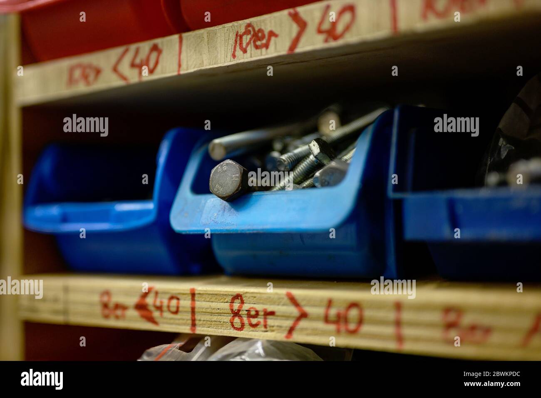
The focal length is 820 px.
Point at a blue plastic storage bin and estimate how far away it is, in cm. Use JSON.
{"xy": [299, 220], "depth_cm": 34.0}
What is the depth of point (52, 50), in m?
0.431
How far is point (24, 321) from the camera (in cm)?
43.3
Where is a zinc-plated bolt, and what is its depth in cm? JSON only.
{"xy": [331, 139], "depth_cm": 38.7}
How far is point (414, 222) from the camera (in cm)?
31.3
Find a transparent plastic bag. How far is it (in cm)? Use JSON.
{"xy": [227, 349], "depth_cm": 38.6}
